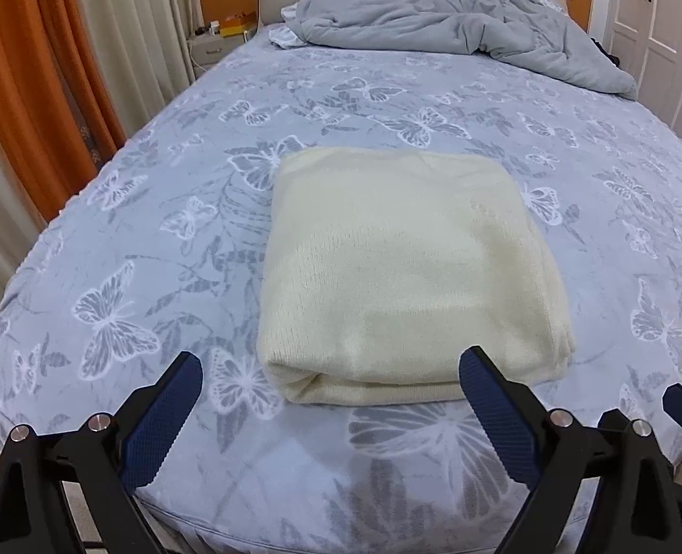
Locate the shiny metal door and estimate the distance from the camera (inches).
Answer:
No shiny metal door in this image.
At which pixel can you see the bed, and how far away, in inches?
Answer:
(x=115, y=241), 13.0 inches
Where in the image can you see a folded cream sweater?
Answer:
(x=403, y=271)
